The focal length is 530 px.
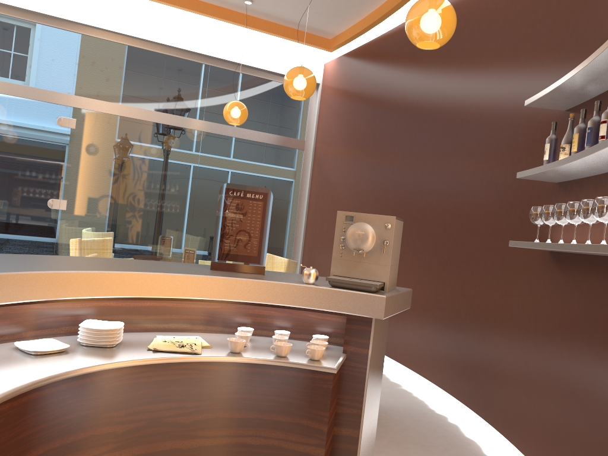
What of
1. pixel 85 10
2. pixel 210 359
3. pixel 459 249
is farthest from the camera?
pixel 85 10

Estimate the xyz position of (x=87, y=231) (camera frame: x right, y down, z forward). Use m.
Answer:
(-2.70, 0.04, 6.56)

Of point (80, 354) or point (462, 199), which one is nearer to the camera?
point (80, 354)

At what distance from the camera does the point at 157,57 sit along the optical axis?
6.83m

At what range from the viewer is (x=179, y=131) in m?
7.00

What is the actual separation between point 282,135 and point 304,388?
593cm

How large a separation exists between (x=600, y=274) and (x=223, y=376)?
191 centimetres

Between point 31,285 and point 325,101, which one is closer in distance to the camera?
point 31,285

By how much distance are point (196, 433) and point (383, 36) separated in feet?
18.1

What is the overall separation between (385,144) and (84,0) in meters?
4.01

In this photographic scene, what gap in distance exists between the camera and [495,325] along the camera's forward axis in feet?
12.6

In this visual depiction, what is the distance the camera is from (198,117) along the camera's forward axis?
7.10 meters

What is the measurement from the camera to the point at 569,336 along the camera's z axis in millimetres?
2880

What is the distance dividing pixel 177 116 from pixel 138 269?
5.19 m

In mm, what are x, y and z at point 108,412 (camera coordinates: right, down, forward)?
(-662, 626, 1787)

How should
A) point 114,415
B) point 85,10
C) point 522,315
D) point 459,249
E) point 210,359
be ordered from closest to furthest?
1. point 114,415
2. point 210,359
3. point 522,315
4. point 459,249
5. point 85,10

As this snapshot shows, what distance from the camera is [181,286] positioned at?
215cm

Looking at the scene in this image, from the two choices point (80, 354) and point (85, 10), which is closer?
point (80, 354)

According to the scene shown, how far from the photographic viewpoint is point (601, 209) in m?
2.30

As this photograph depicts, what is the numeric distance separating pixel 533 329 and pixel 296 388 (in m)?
1.94

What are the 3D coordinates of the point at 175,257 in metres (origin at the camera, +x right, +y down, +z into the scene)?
(-1.72, 0.40, 7.05)

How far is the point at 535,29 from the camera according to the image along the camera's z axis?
12.3ft

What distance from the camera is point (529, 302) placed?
3.41 m
